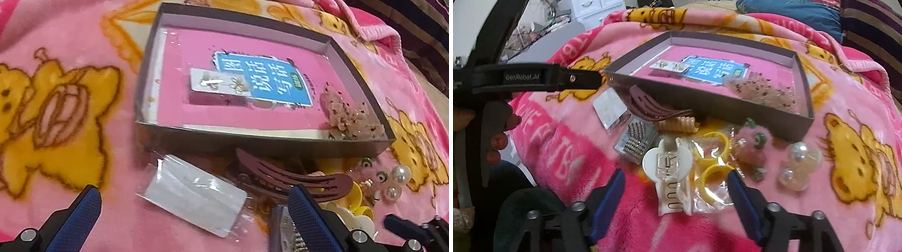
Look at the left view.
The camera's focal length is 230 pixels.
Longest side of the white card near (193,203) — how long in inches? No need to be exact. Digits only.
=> 3
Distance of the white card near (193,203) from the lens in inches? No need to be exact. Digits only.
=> 6
